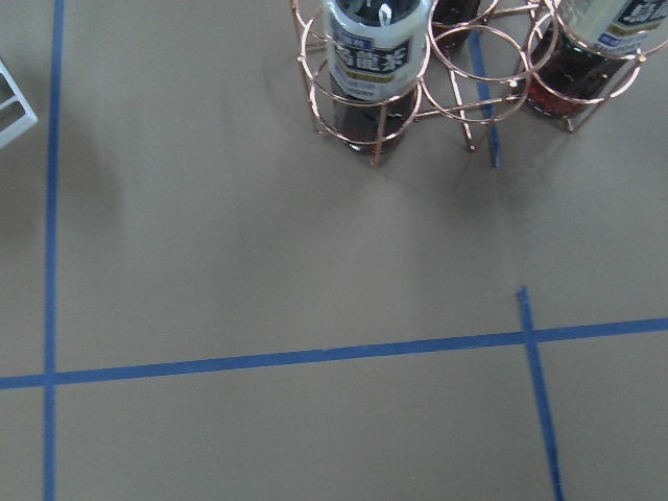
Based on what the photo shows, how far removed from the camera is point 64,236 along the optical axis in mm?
433

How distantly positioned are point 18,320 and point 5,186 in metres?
0.13

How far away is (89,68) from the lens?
1.531ft

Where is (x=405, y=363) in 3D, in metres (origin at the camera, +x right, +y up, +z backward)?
(0.058, -0.089, -0.394)

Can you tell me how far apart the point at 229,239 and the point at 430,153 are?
19.2cm

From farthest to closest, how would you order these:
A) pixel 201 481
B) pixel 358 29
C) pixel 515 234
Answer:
1. pixel 515 234
2. pixel 201 481
3. pixel 358 29

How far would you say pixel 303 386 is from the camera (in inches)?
15.53

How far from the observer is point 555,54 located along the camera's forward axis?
0.36 metres

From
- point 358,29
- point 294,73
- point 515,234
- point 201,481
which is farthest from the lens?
point 294,73

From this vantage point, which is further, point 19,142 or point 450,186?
point 19,142

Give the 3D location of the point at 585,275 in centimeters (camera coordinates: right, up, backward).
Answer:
(20.6, -1.8, -40.0)

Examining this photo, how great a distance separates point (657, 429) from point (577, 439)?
2.42 inches

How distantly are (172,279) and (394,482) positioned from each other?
24.6 centimetres

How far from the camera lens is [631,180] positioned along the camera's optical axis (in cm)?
41.4

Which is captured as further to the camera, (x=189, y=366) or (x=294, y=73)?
(x=294, y=73)

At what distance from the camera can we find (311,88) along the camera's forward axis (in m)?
0.42

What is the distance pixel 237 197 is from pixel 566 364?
1.008 feet

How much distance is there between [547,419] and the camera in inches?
14.93

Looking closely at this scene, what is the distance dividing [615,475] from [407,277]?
0.22m

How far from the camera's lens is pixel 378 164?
0.43 metres

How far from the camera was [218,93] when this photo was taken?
453mm

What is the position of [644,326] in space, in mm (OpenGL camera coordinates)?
(249, -59, -389)
